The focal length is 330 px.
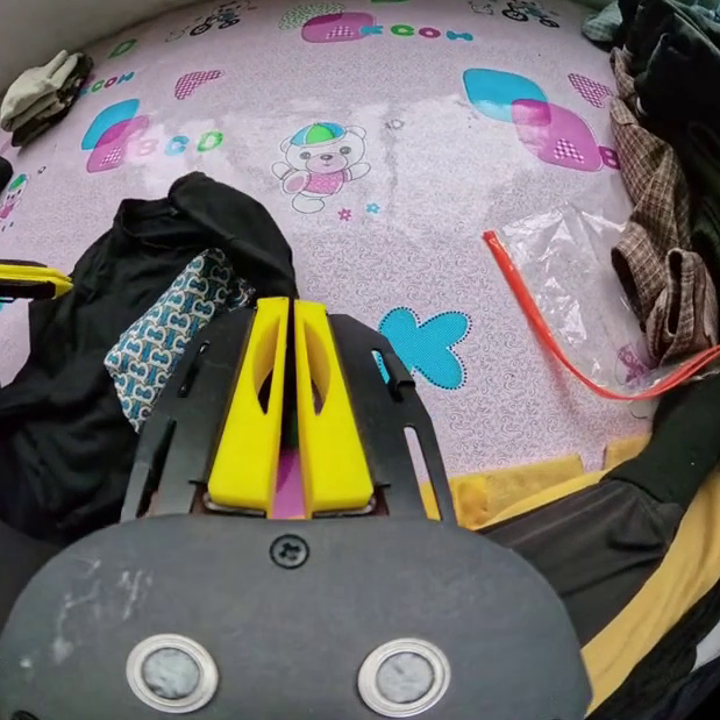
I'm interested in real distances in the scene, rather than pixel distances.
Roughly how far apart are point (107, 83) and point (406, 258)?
2.715 feet

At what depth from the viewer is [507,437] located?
31.0 centimetres

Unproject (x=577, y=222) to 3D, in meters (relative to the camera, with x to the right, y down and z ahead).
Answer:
(0.277, -0.149, 0.340)

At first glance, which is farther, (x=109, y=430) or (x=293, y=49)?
(x=293, y=49)

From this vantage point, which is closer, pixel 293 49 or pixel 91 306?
pixel 91 306

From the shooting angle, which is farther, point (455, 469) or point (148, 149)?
point (148, 149)

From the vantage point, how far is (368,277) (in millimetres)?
331

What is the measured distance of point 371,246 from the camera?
33.6 centimetres

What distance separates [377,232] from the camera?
338mm

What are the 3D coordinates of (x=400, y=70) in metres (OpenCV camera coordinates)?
(0.089, -0.433, 0.379)

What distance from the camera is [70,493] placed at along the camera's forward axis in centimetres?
26.1

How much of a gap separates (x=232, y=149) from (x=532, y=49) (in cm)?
58.7

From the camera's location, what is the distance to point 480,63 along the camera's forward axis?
38.1 cm

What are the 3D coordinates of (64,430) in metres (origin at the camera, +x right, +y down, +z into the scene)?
(-0.320, 0.099, 0.266)

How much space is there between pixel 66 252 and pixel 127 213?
0.502 feet

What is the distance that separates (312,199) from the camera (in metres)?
0.347

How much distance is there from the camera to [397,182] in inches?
13.69

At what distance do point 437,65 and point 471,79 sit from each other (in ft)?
0.197

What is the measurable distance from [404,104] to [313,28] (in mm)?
300

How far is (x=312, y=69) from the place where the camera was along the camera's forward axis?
0.384m

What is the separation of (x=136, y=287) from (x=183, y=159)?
210 millimetres
